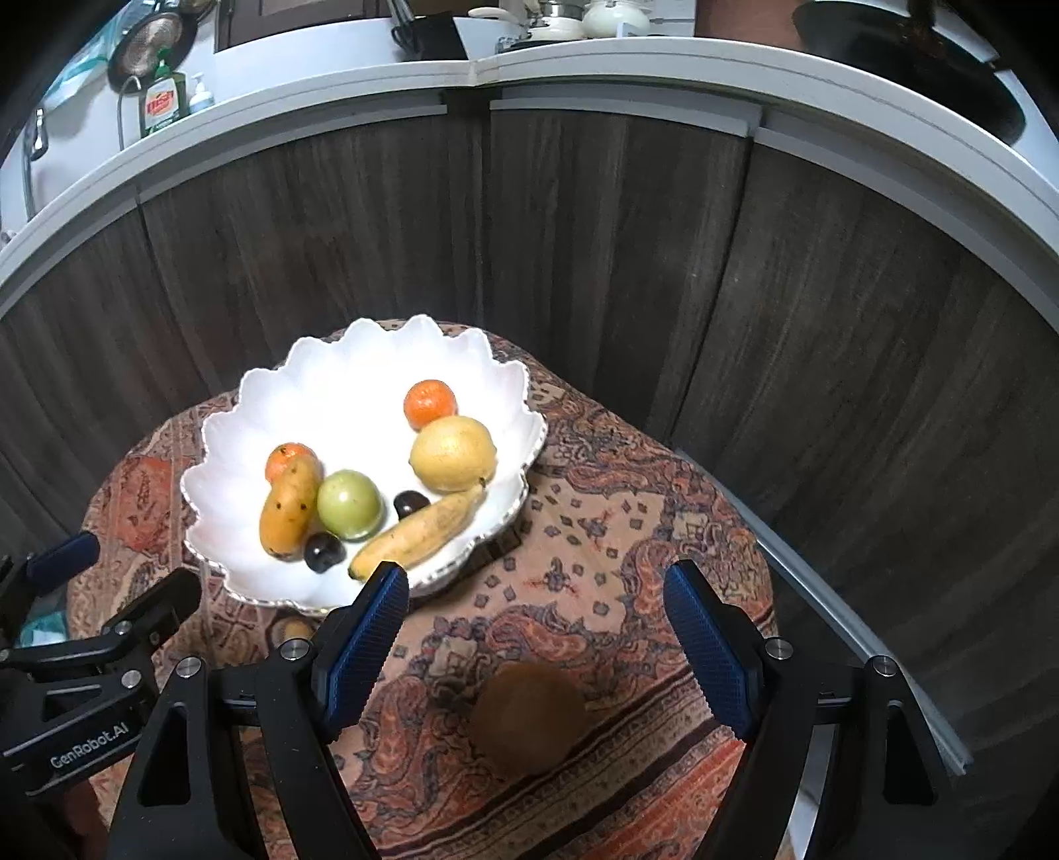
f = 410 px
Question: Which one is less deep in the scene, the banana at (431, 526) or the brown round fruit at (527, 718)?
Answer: brown round fruit

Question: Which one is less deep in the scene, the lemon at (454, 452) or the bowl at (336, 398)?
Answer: lemon

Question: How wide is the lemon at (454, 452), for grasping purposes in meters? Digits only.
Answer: 0.060

